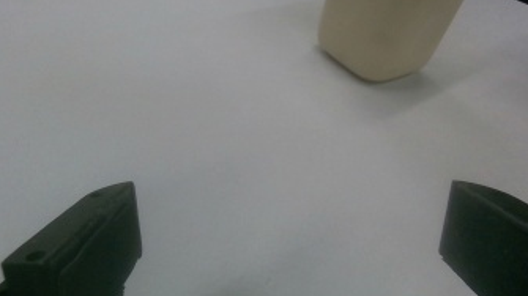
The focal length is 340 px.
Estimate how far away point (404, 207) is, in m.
0.191
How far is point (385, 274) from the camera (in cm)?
16.0
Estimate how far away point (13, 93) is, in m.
0.206
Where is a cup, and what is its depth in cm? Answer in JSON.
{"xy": [386, 27], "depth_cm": 23.7}
